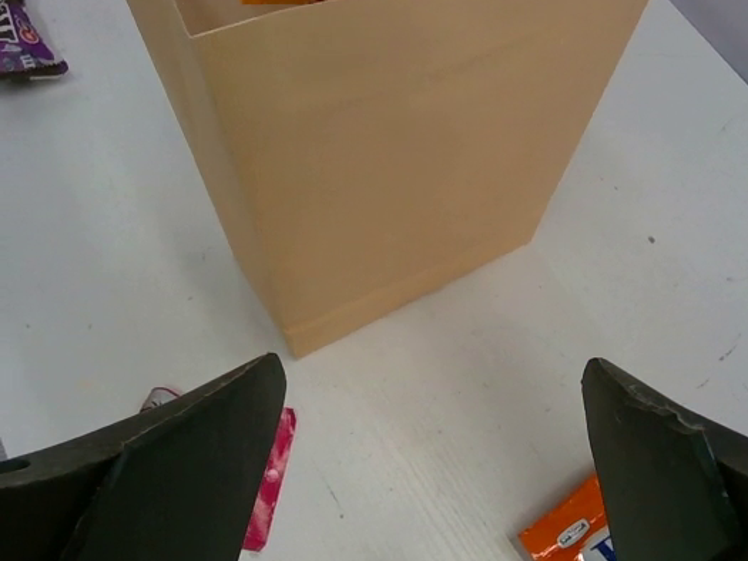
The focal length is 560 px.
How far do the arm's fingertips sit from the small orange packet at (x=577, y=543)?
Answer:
25 cm.
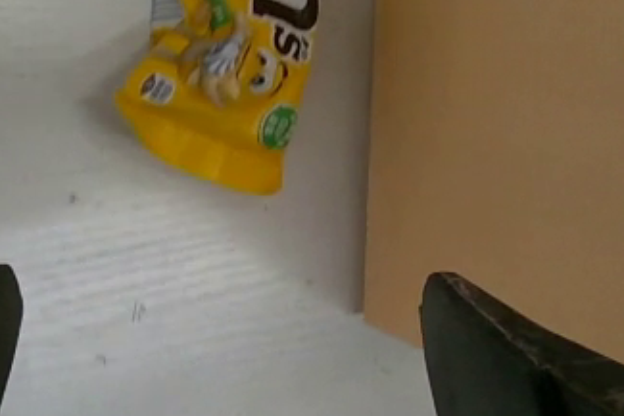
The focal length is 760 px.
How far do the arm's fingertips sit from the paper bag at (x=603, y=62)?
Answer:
11 cm.
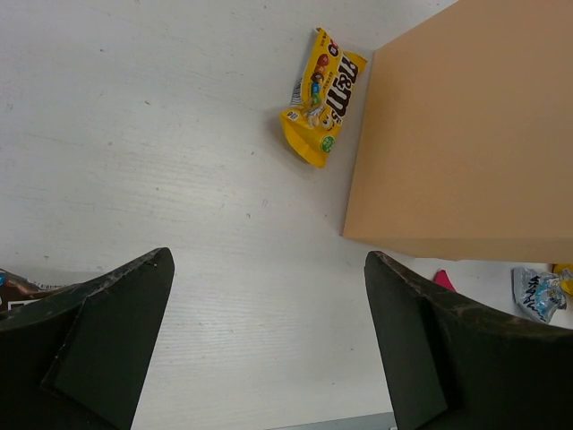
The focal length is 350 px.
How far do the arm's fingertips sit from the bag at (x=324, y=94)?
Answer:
22 cm.
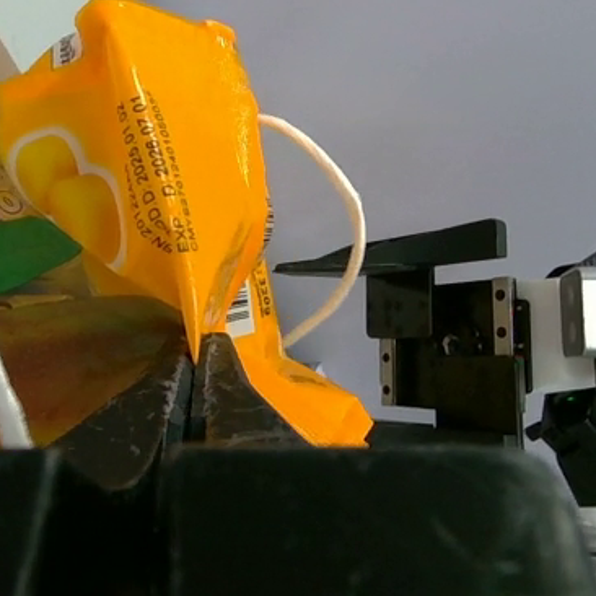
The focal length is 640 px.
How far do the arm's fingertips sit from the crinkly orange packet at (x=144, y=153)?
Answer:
5 cm.
